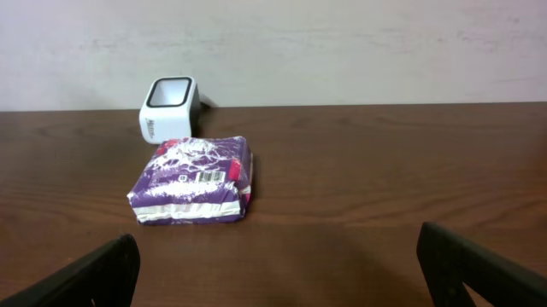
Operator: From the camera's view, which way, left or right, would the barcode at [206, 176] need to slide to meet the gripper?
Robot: Right.
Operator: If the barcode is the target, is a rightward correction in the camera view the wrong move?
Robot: Yes.
